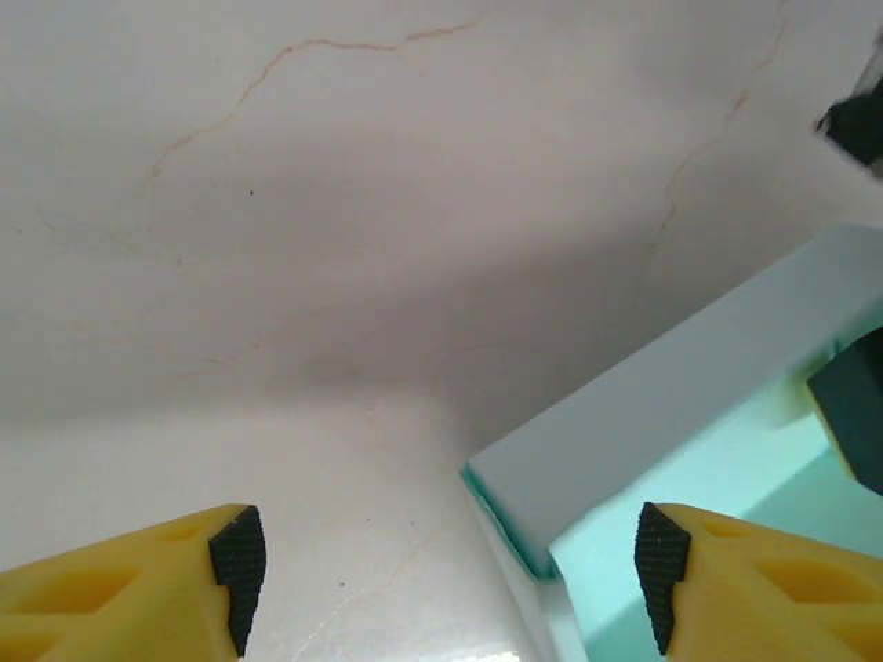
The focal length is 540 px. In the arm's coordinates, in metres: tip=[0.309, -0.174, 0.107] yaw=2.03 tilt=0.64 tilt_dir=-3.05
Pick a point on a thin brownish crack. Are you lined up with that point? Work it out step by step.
Thin brownish crack: at (433, 33)
Where the gripper would land if lowered straight down: (381, 474)
Offset right in the picture ≈ 0.018 m
Offset up in the picture ≈ 0.161 m
Picture right, in the arm's axes = (cos(yaw), sin(yaw)) = (cos(2.03), sin(2.03)) = (-0.443, 0.896)
Picture up, in the arm's axes = (-sin(yaw), cos(yaw)) = (-0.896, -0.443)
Move = offset right × picture right + offset up × picture up = 0.018 × (-0.443, 0.896) + 0.161 × (-0.896, -0.443) = (-0.152, -0.055) m
Goal = tip + move = (0.309, -0.174) + (-0.152, -0.055) = (0.157, -0.229) m
Distance to move = √((-0.152)² + (-0.055)²) = 0.162 m
Lined up (within 0.02 m)? 0.162 ≥ 0.02, so no
